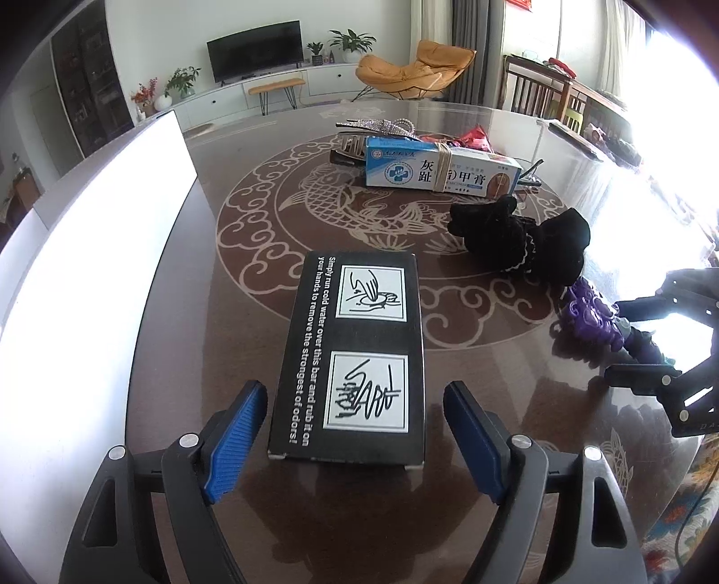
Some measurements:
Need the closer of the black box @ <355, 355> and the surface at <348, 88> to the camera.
The black box @ <355, 355>.
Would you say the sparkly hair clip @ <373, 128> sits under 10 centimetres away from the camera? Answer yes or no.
No.
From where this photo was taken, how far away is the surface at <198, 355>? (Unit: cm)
14.9 centimetres.
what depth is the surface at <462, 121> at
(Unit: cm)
37.5 centimetres.
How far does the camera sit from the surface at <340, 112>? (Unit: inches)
15.6 inches.
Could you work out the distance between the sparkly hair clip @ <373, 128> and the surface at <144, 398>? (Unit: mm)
273 millimetres.
